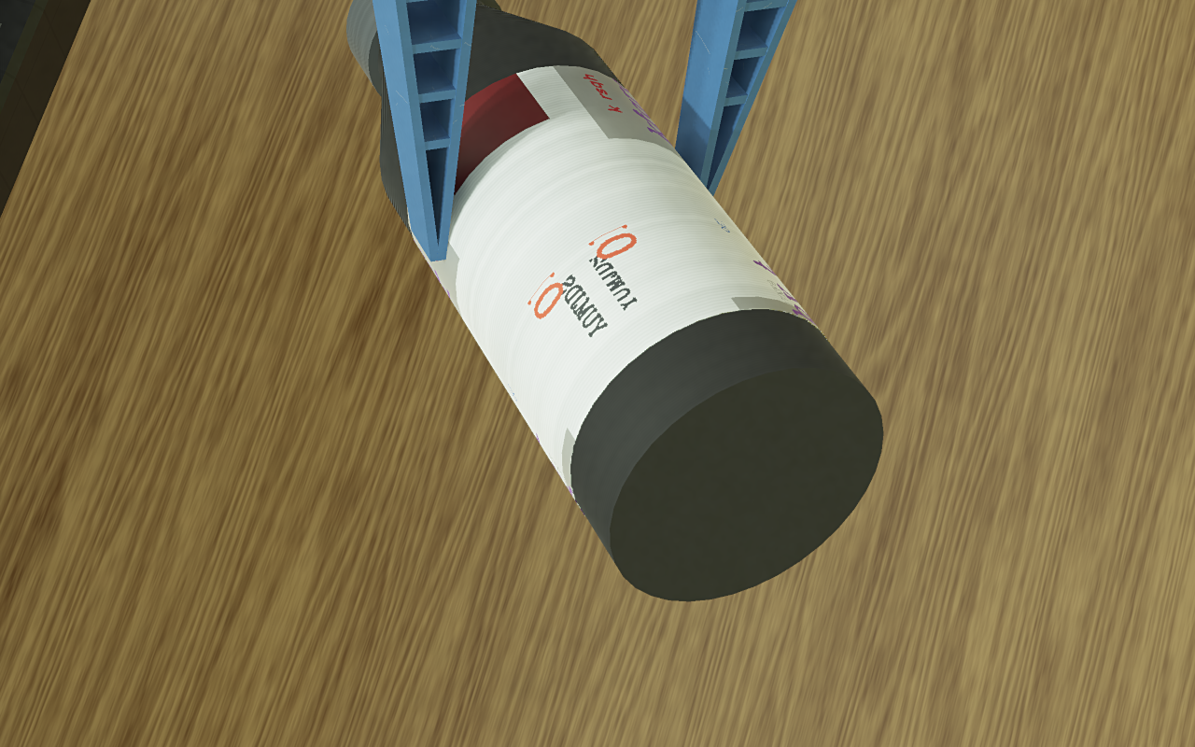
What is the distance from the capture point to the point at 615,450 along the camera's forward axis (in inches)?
12.82

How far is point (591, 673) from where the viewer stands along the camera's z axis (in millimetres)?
1396

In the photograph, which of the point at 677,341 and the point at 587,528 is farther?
the point at 587,528

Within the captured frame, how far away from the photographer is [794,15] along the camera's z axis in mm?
1545

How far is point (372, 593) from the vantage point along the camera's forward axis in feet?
4.614

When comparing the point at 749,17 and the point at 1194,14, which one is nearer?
the point at 749,17

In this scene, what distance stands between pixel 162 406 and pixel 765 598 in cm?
42.5

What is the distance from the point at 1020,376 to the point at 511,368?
3.794ft

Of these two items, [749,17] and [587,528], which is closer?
[749,17]

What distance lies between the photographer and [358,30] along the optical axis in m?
0.424

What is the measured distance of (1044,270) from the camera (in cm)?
149.3

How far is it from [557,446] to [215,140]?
3.934 ft

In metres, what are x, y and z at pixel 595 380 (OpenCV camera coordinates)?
(0.000, 0.001, 0.332)

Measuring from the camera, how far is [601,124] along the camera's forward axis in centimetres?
36.8

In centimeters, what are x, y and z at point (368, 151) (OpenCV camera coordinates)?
(-16.1, -15.6, 150.0)

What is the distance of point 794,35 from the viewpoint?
1.540m

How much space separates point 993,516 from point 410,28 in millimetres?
1145

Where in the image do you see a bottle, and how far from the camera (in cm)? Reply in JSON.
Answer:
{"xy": [636, 321], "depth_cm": 33.3}
